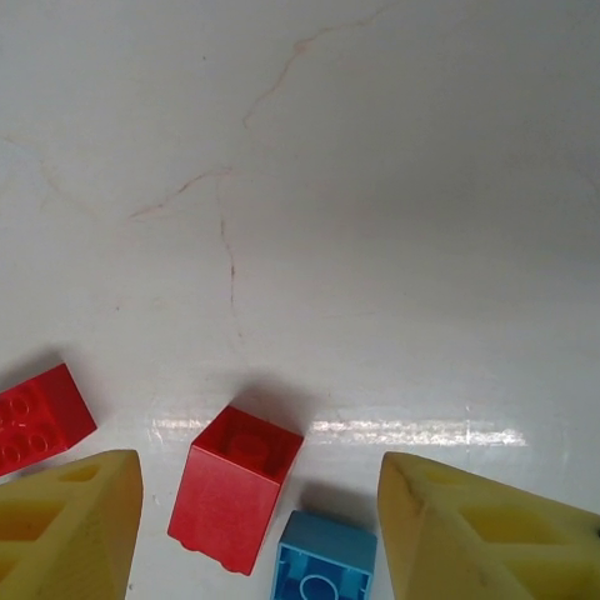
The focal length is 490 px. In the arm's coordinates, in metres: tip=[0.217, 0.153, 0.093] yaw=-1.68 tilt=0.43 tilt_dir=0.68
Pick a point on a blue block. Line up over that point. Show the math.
Blue block: pixel (326, 556)
Going straight down, the gripper lands at: (331, 360)
Error right in the picture ≈ 0.004 m
Error up in the picture ≈ -0.060 m
Picture right, in the arm's axes = (cos(yaw), sin(yaw)) = (cos(-1.68), sin(-1.68)) = (-0.109, -0.994)
Picture up, in the arm's axes = (-sin(yaw), cos(yaw)) = (0.994, -0.109)
Move = error right × picture right + error up × picture up = 0.004 × (-0.109, -0.994) + (-0.060) × (0.994, -0.109) = (-0.060, 0.003) m
Target = tip + move = (0.217, 0.153) + (-0.060, 0.003) = (0.157, 0.156) m
Distance to move = √((-0.060)² + 0.003²) = 0.060 m
Lined up already (within 0.02 m)? 0.060 ≥ 0.02, so no
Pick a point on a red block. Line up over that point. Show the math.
Red block: pixel (240, 456)
Going straight down, the gripper lands at: (331, 360)
Error right in the picture ≈ -0.024 m
Error up in the picture ≈ -0.027 m
Picture right, in the arm's axes = (cos(yaw), sin(yaw)) = (cos(-1.68), sin(-1.68)) = (-0.109, -0.994)
Picture up, in the arm's axes = (-sin(yaw), cos(yaw)) = (0.994, -0.109)
Move = error right × picture right + error up × picture up = -0.024 × (-0.109, -0.994) + (-0.027) × (0.994, -0.109) = (-0.024, 0.027) m
Target = tip + move = (0.217, 0.153) + (-0.024, 0.027) = (0.193, 0.180) m
Distance to move = √((-0.024)² + 0.027²) = 0.036 m
Lined up already (within 0.02 m)? 0.036 ≥ 0.02, so no
